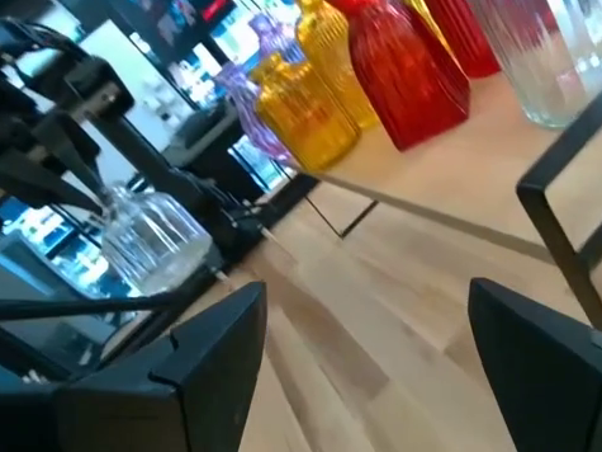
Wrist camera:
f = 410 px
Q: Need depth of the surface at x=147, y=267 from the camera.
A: 11.7 in
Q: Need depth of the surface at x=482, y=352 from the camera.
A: 3.7 in
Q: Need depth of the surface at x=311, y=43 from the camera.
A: 12.8 in
